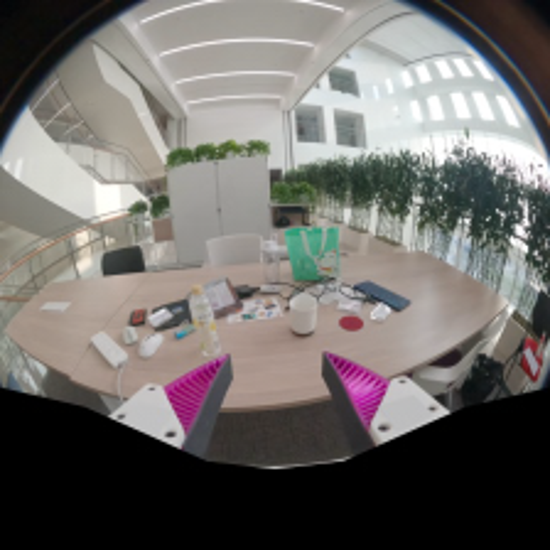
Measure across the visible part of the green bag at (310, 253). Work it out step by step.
True size ≈ 24.1 cm
Endpoints: (289, 255), (338, 252)
Size in pixels = √((338 − 289)² + (255 − 252)²) = 49 px
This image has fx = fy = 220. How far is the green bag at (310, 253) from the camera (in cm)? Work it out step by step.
Depth = focal length × true size ÷ size in pixels = 220 × 24.1 ÷ 49 = 108.2 cm
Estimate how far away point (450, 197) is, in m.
1.85
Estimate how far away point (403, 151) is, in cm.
238.6
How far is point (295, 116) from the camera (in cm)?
773.0
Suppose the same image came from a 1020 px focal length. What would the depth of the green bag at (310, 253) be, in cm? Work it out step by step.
Depth = focal length × true size ÷ size in pixels = 1020 × 24.1 ÷ 49 = 501.7 cm
